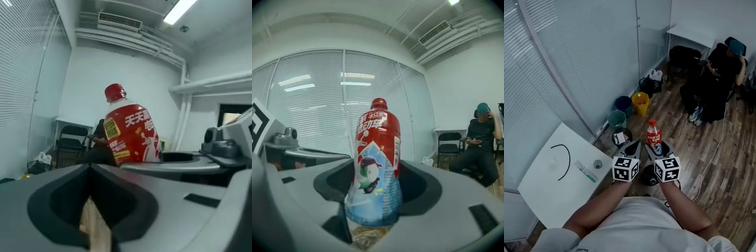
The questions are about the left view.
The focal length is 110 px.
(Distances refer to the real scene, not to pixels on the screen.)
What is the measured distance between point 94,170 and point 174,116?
3169 millimetres

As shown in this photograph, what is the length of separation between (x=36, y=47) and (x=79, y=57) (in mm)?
1398

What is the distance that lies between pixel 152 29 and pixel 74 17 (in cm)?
162.0

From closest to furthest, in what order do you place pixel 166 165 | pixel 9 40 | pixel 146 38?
pixel 166 165
pixel 9 40
pixel 146 38

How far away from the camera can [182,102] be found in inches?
117.81

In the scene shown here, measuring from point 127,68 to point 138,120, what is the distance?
8.279 ft

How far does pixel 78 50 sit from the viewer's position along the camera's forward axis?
1.822m

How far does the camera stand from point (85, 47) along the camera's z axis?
1.863 meters

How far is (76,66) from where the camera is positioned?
185.8 centimetres

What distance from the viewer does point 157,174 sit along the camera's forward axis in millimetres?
93

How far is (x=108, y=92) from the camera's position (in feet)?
0.485

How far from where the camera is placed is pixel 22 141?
80.1 centimetres

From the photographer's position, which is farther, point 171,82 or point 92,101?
point 171,82

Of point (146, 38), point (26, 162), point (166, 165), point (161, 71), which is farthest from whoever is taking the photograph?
point (161, 71)

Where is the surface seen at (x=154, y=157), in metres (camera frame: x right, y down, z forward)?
(0.034, 0.035, 0.127)

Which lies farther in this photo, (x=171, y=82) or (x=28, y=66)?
(x=171, y=82)

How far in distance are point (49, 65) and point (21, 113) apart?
78.6cm

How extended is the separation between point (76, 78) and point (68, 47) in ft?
2.181

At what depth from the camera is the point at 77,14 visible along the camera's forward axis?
1.248 m

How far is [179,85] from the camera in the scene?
2.488m

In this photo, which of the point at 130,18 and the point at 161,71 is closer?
the point at 130,18

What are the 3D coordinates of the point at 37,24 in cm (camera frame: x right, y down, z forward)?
(-75.9, -99.1, 50.0)

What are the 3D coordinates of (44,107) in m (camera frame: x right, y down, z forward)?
(-1.138, -0.255, 1.189)
